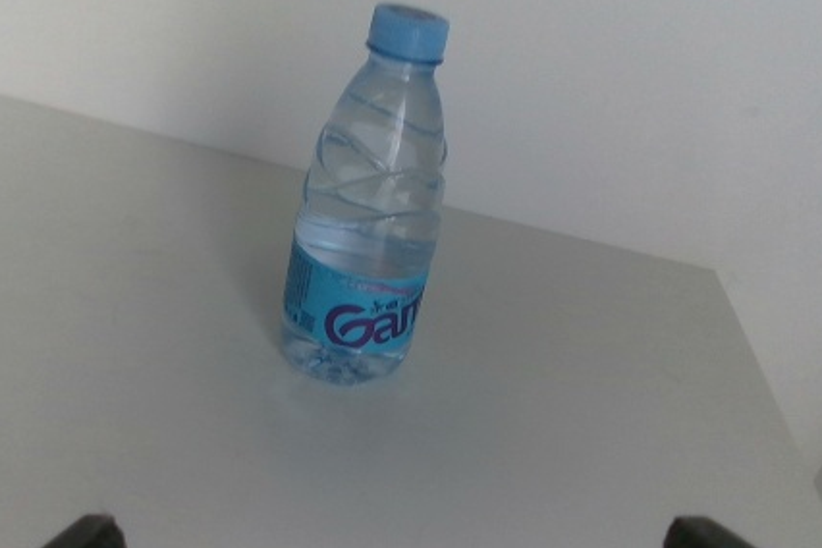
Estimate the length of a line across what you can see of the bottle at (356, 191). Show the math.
Real size ≈ 6.3 cm
Edge pixels: (303, 181), (441, 208)
Size in the image = √((441 - 303)² + (208 - 181)²) = 141 px
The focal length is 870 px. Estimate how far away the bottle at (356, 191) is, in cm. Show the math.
Distance from the camera = focal length · real size / size in the image = 870 · 6.3 / 141 = 38.9 cm
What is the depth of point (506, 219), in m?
0.648
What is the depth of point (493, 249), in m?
0.606
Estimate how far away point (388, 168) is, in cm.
36.9
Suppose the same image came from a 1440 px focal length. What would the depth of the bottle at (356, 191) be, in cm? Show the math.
Distance from the camera = focal length · real size / size in the image = 1440 · 6.3 / 141 = 64.3 cm
